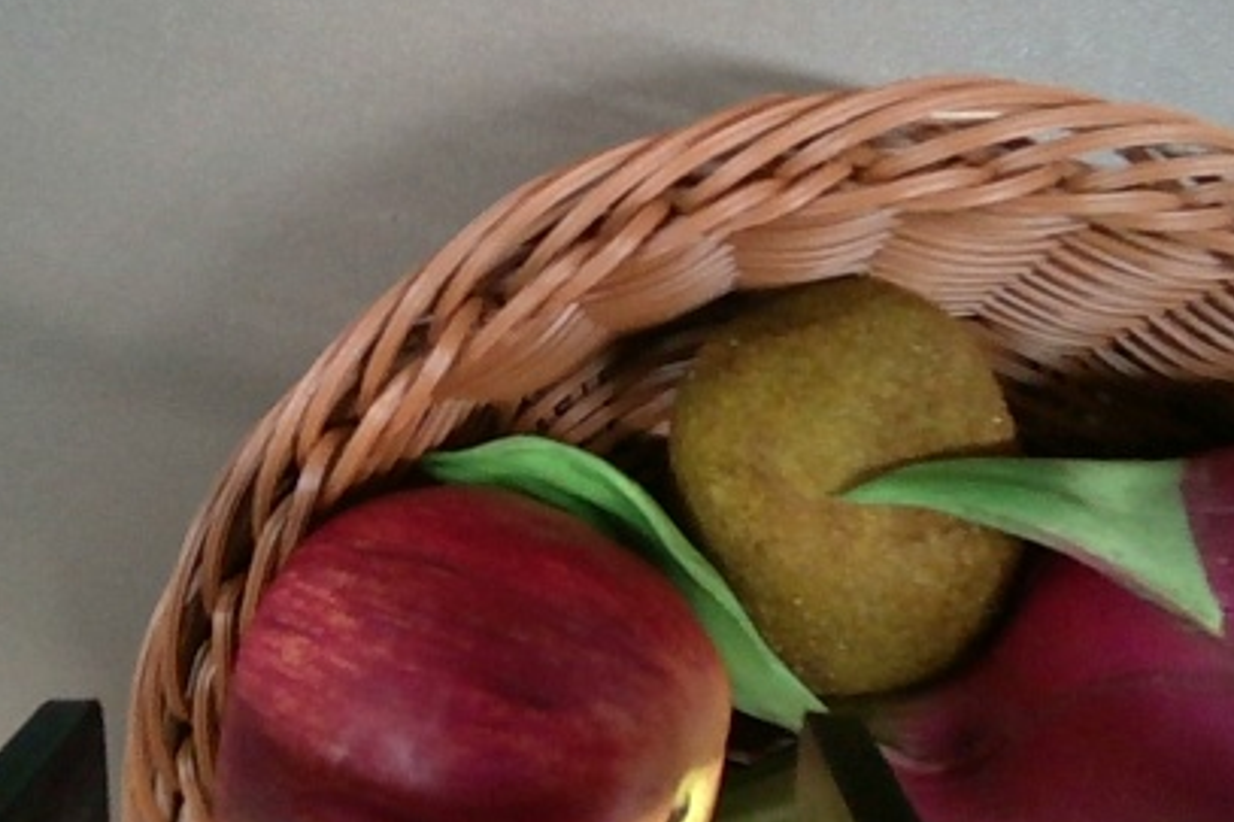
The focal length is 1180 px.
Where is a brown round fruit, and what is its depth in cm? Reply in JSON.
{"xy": [844, 477], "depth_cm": 17.5}
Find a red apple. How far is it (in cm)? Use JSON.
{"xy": [456, 747], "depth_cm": 14.5}
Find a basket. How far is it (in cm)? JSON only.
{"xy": [547, 250], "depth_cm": 16.3}
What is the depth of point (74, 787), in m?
0.141
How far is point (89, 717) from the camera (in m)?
0.146
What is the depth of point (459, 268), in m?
0.162
